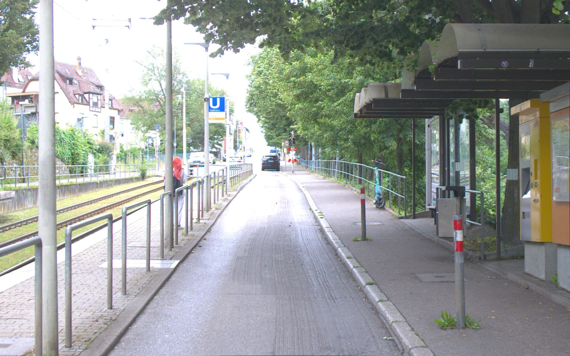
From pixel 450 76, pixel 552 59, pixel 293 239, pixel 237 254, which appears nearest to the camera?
pixel 552 59

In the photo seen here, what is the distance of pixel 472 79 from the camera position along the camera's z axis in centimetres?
1088

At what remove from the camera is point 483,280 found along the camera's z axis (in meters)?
12.1

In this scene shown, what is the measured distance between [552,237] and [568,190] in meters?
0.98

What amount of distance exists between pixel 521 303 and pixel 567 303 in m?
0.52

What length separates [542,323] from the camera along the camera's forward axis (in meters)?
8.86

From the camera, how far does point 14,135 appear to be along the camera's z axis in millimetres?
49103

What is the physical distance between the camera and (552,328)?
855 cm

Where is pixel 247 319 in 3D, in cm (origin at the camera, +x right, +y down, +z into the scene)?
(-33, 135, 954)

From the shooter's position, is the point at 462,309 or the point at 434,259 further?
the point at 434,259

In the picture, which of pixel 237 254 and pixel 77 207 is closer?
pixel 237 254

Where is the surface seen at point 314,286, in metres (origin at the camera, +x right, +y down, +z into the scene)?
(0.37, 1.32, 12.09)

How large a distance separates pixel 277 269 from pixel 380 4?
850 cm

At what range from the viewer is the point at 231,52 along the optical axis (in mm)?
19664

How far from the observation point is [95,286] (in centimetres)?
1151

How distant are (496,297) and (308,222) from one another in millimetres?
12531

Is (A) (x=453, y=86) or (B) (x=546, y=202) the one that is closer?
(B) (x=546, y=202)

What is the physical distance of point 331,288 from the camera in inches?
471

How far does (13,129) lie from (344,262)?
3759 centimetres

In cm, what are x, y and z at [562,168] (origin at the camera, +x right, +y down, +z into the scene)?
(288, -6, 1049)

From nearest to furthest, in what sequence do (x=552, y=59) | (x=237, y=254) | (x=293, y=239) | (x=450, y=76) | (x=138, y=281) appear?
(x=552, y=59), (x=450, y=76), (x=138, y=281), (x=237, y=254), (x=293, y=239)

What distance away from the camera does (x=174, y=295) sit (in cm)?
1121

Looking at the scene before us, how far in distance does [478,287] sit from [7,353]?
571cm
